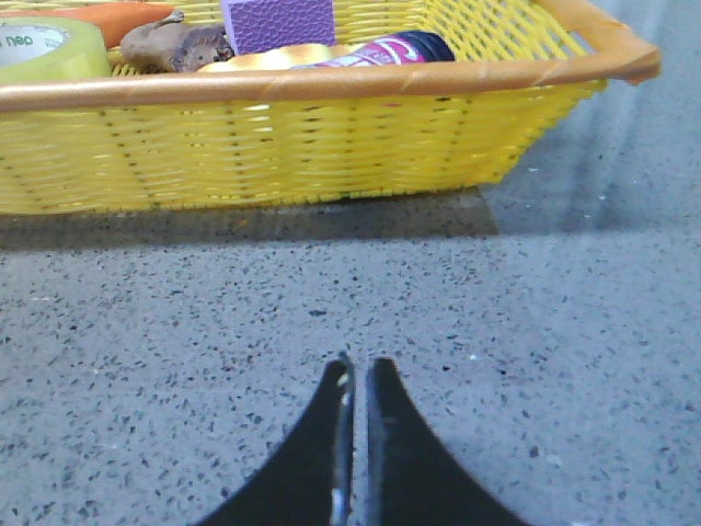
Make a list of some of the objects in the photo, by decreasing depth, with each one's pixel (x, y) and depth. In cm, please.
1. brown root vegetable: [170, 44], 34.0 cm
2. purple box: [251, 25], 30.6 cm
3. green tape roll: [32, 48], 29.2 cm
4. pale yellow wavy object: [283, 58], 27.7 cm
5. purple tube: [408, 46], 25.6 cm
6. yellow woven basket: [122, 141], 20.6 cm

